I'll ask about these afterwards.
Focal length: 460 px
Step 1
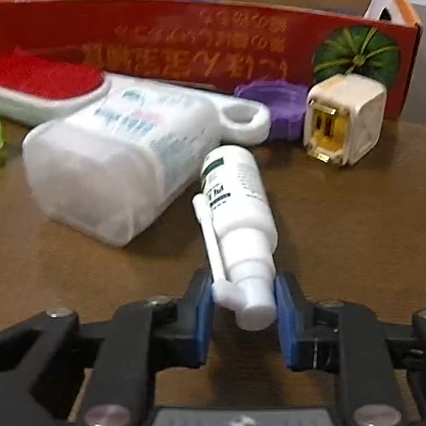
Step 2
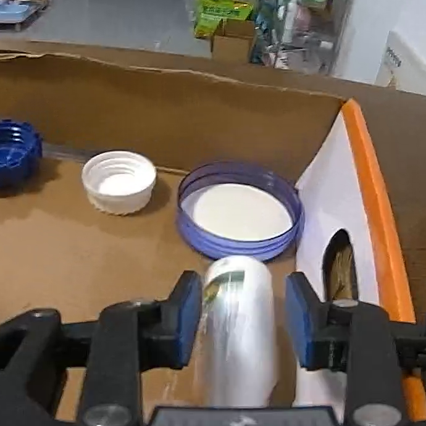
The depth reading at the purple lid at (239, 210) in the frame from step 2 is 25.3 centimeters.
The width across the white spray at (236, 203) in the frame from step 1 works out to 2.8 centimeters.
